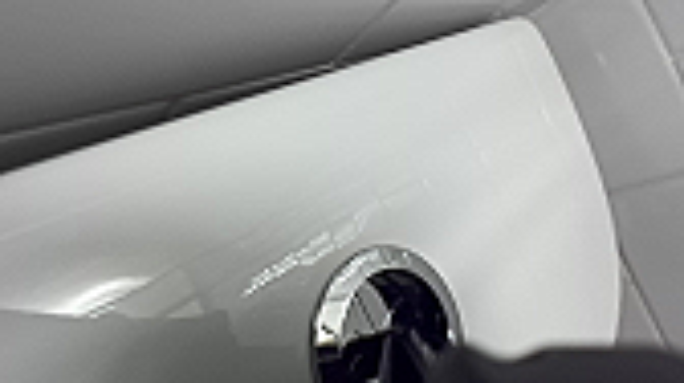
point (653, 291) depth (from camera) ... 30.2 cm.
depth at point (657, 197) ... 28.1 cm.
depth at point (677, 275) ... 28.7 cm.
point (673, 169) z-depth ... 27.1 cm.
measured distance point (665, 226) to point (653, 291) ... 6.0 cm.
est. distance point (677, 148) to point (649, 283) ... 11.3 cm.
